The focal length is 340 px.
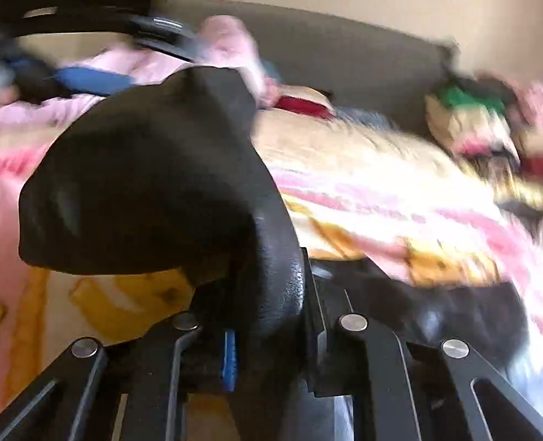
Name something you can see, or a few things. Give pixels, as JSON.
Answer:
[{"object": "garment", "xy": [153, 187]}]

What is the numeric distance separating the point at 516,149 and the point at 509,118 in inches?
6.59

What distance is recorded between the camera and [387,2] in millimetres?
1799

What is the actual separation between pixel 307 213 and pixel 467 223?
0.339m

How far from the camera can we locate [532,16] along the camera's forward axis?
60.96 inches

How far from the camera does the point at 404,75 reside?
5.857 ft

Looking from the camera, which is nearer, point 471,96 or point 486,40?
point 471,96

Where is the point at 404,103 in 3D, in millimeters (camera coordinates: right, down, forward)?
(807, -683, 1822)

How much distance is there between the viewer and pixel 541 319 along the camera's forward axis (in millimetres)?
298

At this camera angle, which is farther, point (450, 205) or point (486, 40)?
point (486, 40)

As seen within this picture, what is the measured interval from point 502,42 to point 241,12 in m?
1.888

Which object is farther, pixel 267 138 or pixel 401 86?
pixel 401 86

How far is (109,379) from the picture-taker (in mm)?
67

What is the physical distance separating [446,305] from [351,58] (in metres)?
1.911

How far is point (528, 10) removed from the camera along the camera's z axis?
1.537 metres

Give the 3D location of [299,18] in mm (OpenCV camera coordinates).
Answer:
(183, -1288, 1866)

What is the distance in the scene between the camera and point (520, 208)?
128.6cm

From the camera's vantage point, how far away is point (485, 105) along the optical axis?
54.12 inches
